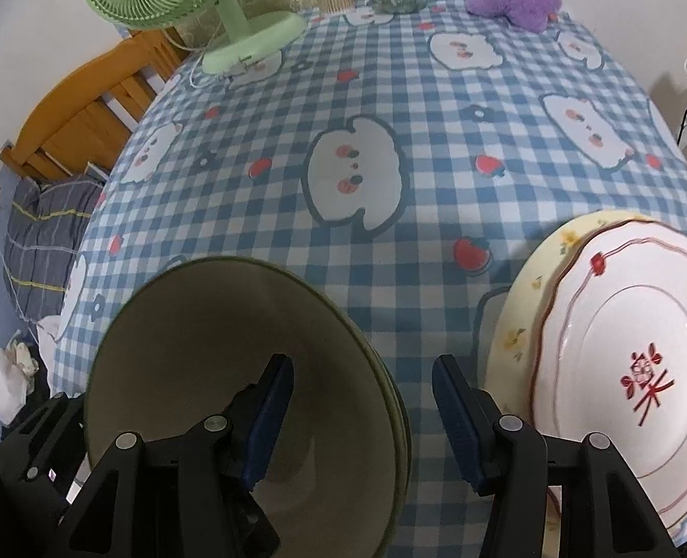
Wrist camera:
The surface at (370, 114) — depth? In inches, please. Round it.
10in.
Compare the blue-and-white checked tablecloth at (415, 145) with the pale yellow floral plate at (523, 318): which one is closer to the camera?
The pale yellow floral plate.
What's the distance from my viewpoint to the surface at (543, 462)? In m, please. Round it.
0.05m.
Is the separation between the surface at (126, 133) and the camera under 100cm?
Yep.
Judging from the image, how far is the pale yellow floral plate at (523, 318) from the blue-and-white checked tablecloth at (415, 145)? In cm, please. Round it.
16cm.
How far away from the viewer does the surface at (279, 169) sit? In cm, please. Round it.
25cm.
